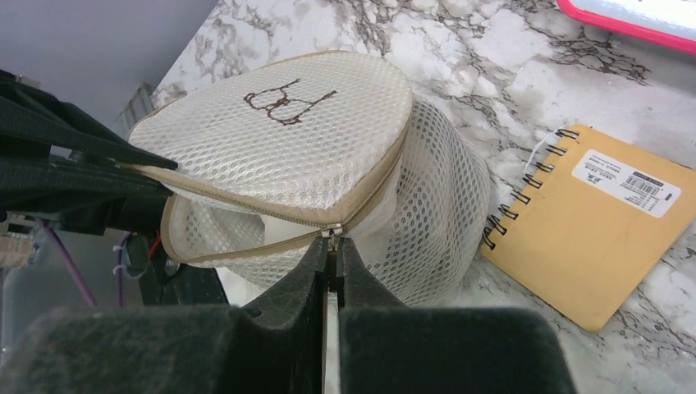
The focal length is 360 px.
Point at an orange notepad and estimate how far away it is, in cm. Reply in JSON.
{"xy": [600, 213], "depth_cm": 20.9}
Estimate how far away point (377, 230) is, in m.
0.161
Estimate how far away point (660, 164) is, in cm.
19.9
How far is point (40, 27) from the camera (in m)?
0.509
